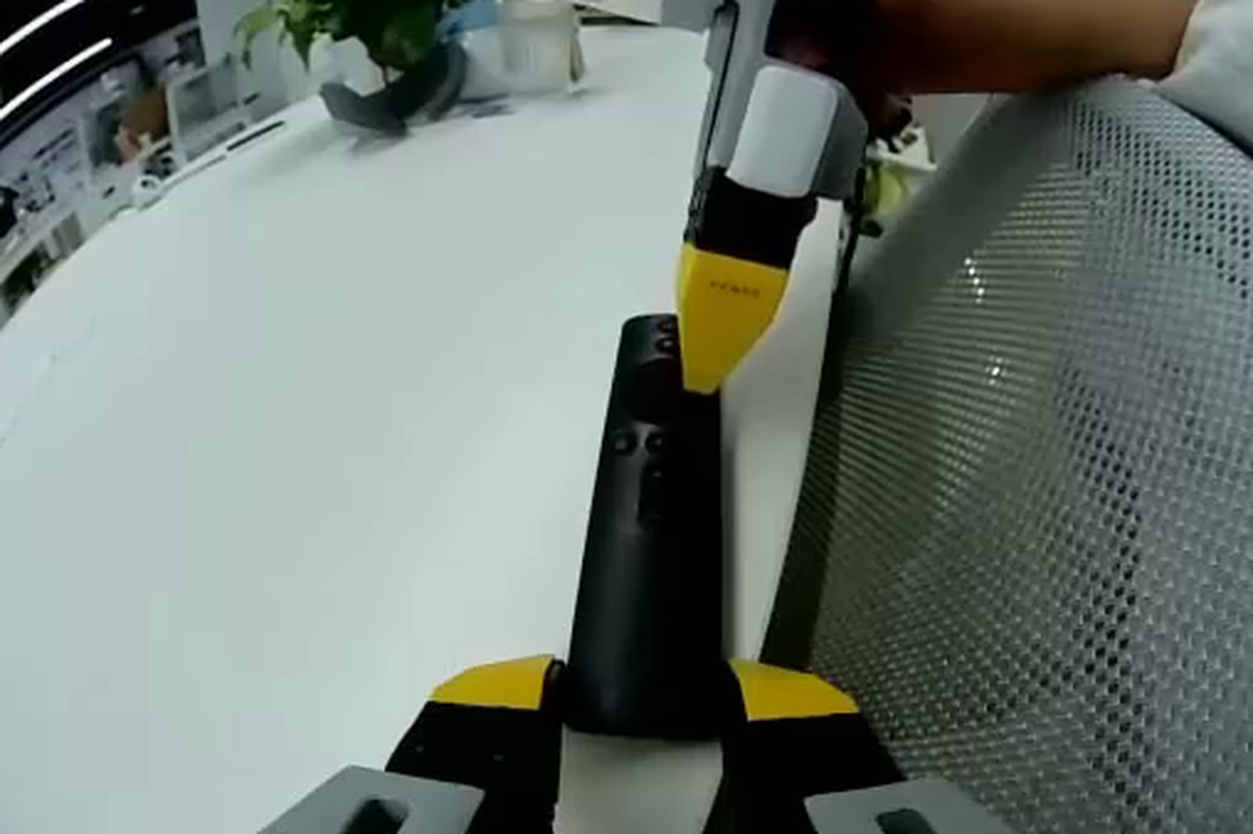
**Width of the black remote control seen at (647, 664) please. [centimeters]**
3.6

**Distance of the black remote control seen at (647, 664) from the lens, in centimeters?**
10.8

